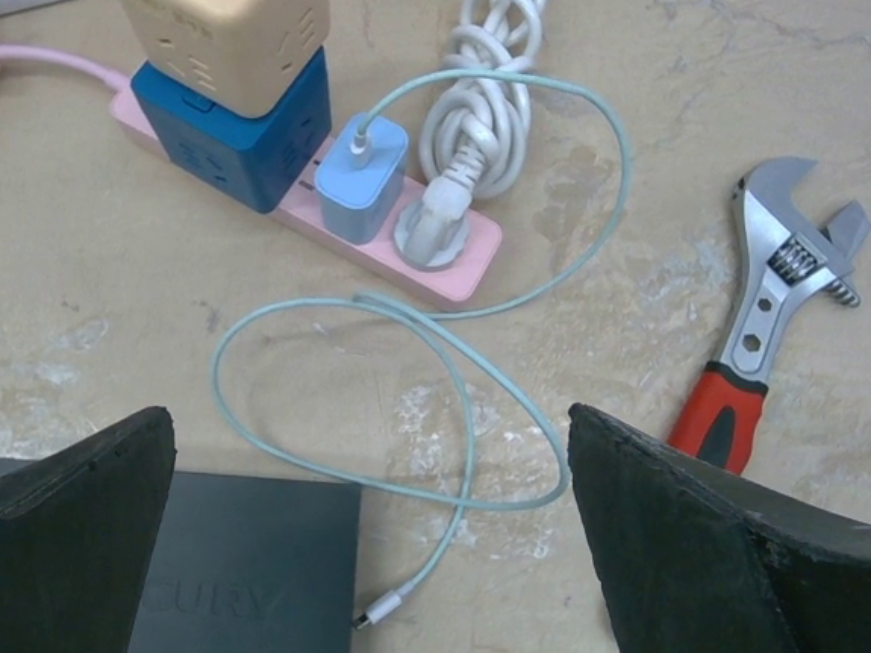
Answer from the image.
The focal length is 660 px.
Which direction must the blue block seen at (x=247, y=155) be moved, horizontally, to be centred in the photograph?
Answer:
right
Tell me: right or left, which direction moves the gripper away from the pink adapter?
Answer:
left
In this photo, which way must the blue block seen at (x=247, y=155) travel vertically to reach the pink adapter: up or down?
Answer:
down
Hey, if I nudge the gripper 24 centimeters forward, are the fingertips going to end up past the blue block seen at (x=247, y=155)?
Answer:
yes
